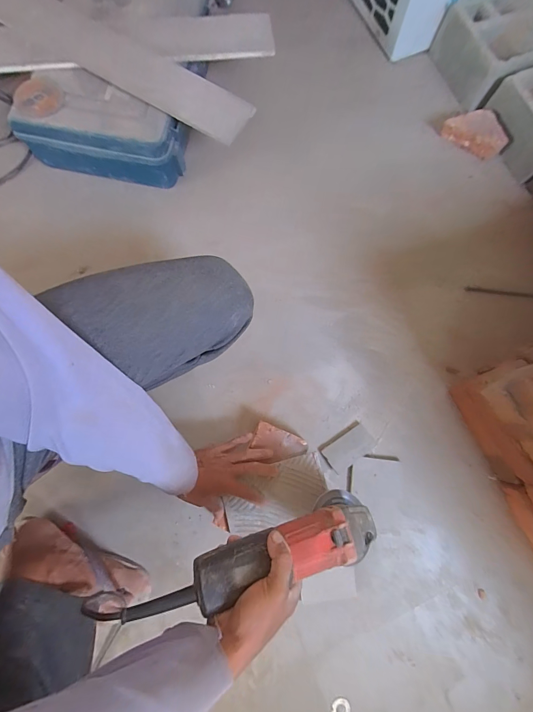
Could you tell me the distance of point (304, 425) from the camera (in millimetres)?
602

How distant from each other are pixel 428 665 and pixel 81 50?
4.047ft

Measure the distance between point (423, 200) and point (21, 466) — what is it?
0.87m

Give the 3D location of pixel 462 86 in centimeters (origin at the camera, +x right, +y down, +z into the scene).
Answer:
(47.1, -64.8, 77.3)

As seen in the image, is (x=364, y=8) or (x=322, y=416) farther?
(x=364, y=8)

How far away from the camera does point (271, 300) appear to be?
645mm

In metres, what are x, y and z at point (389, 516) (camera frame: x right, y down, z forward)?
(0.219, 0.287, 0.565)

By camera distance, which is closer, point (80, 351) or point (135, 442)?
point (80, 351)

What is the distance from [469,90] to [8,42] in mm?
956

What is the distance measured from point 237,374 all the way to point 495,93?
85.0 centimetres

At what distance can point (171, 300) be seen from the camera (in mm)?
369

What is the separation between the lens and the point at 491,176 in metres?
0.72

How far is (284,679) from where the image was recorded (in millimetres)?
506

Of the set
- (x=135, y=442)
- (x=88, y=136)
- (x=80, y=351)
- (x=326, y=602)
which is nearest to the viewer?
(x=80, y=351)

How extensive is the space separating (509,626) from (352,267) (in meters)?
0.70

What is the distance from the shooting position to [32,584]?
0.43m

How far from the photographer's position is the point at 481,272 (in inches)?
26.64

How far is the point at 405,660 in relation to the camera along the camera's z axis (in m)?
0.52

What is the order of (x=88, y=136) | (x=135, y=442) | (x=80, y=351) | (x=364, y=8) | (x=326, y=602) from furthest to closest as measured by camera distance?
(x=364, y=8) → (x=88, y=136) → (x=326, y=602) → (x=135, y=442) → (x=80, y=351)

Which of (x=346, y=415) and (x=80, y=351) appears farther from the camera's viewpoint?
(x=346, y=415)

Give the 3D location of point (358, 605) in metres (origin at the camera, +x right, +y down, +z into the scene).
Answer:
(0.155, 0.420, 0.530)

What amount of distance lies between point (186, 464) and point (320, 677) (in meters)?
0.42

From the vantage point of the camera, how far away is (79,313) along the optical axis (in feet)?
1.11
